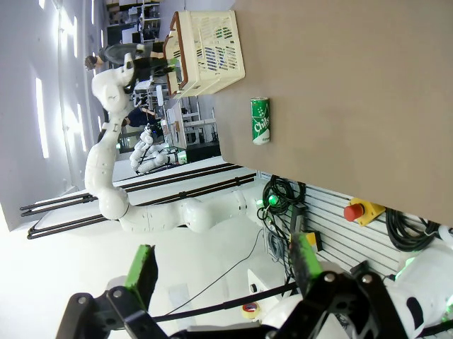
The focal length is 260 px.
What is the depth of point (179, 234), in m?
1.88
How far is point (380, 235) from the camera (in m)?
0.56
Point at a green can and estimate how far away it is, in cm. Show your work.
Location: (258, 104)
Endpoints: (259, 97), (261, 144)
Apparent size = √((261 - 259)² + (144 - 97)²) = 47 px
Real size ≈ 13.6 cm
Distance from the camera = focal length · real size / apparent size = 260 · 13.6 / 47 = 75.2 cm
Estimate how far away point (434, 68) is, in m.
0.24
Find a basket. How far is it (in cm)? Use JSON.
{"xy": [202, 39], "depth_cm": 72.8}
